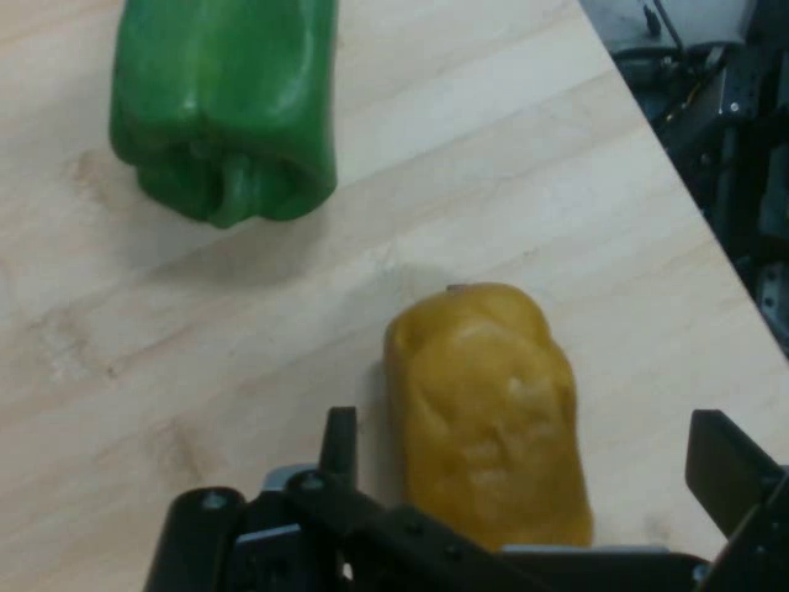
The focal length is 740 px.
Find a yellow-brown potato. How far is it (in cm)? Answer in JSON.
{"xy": [481, 382], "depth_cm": 21.1}
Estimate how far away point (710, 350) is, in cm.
26.8
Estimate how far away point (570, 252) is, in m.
0.272
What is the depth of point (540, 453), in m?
0.208
